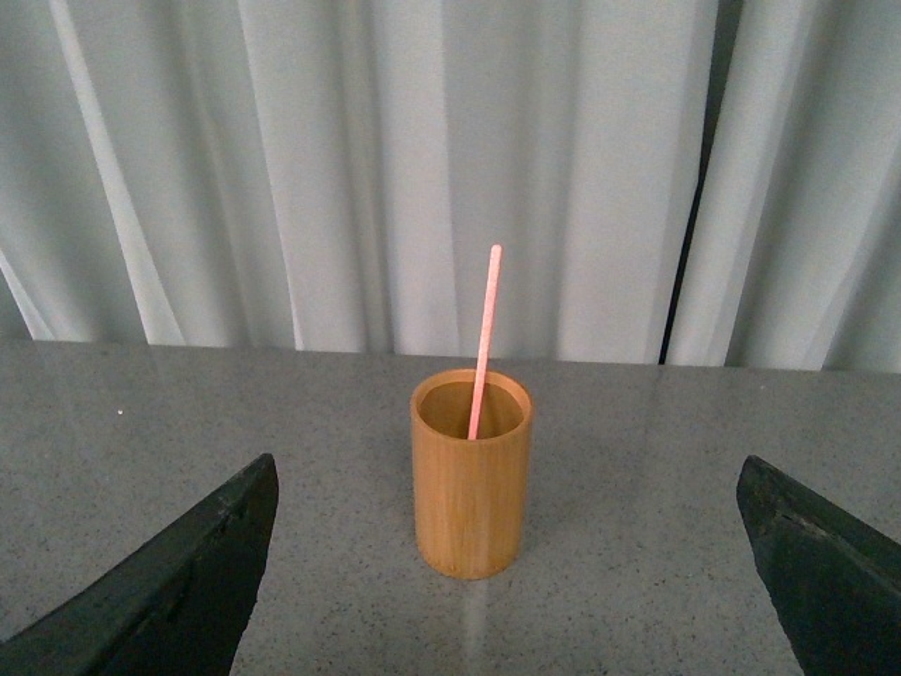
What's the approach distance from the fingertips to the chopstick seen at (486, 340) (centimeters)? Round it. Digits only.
27

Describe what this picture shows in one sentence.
A thin pink stick stands in an orange-brown cup on a speckled gray surface, with light gray curtains behind it and two dark gripper fingers at the lower edges.

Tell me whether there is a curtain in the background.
Yes, a curtain hangs in the background.

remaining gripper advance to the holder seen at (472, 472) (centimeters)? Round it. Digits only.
19

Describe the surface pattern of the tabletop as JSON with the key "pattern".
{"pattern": "speckled"}

